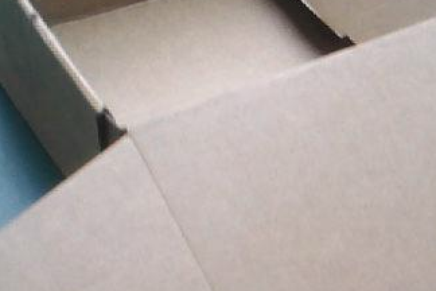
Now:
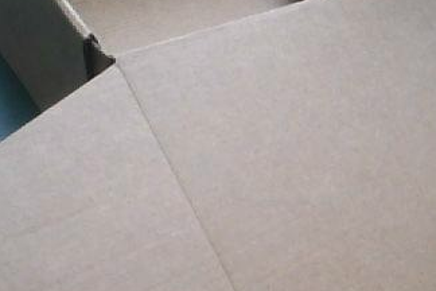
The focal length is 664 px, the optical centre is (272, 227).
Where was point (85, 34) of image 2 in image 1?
[98, 108]
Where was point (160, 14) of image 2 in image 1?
[171, 59]
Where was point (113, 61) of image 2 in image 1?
[125, 131]
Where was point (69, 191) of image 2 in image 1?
[83, 262]
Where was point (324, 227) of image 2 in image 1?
[332, 285]
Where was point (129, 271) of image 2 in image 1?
out of view
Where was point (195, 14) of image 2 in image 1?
[205, 58]
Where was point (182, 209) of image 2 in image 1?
[193, 274]
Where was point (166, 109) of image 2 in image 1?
[177, 175]
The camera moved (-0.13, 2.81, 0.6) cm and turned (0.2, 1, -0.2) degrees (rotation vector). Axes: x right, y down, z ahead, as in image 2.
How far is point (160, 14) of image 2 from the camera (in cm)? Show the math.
In image 1: (171, 59)
Lens distortion: small
Without the rotation = (171, 59) rotated by (-0.2, -1, 0.2) degrees = (160, 61)
Parallax in y = 61 - 14 = 47 px
Pixels from centre = 61 - 227 = -166 px
Depth = (focal length * move down - pixels from centre * move ahead) / parallax = (664 * 2.81 - (-166) * 0.6) / 47 = (1865.84 - (-99.6)) / 47 = 1965.44 / 47 = 41.8 cm
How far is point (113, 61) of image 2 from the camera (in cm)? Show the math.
In image 1: (125, 131)
Lens distortion: small
Without the rotation = (125, 131) rotated by (-0.2, -1, 0.2) degrees = (113, 132)
Parallax in y = 132 - 61 = 71 px
Pixels from centre = 132 - 227 = -95 px
Depth = (focal length * move down - pixels from centre * move ahead) / parallax = (664 * 2.81 - (-95) * 0.6) / 71 = (1865.84 - (-57)) / 71 = 1922.84 / 71 = 27.1 cm
